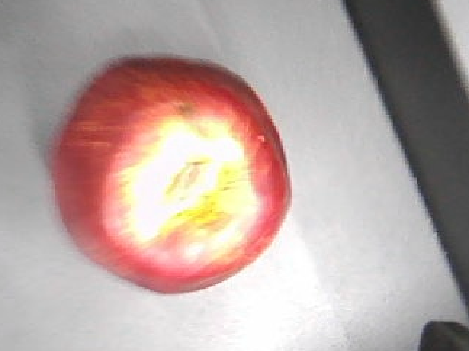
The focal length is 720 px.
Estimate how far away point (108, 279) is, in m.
0.26
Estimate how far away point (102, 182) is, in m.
0.19
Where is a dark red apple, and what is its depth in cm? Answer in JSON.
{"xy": [172, 176], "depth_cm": 18.7}
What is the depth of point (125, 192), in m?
0.19
